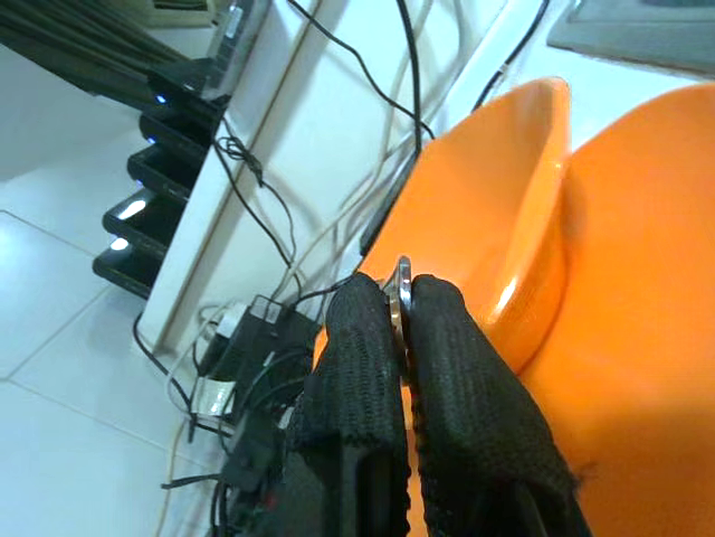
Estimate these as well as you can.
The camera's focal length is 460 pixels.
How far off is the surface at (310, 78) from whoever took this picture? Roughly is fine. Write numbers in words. Fifty centimetres
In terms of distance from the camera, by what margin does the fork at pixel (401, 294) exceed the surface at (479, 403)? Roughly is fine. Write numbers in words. Three centimetres
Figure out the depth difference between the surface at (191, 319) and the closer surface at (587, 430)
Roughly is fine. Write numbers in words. Fifty-six centimetres
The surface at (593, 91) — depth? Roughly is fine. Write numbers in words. Twenty-eight centimetres
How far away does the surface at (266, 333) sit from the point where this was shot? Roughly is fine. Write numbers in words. Fifty-seven centimetres
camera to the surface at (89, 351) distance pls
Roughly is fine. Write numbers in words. Sixty-seven centimetres
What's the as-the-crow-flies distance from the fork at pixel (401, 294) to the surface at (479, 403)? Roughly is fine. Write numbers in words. Four centimetres
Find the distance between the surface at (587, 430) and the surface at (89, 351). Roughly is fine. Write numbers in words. Seventy-two centimetres
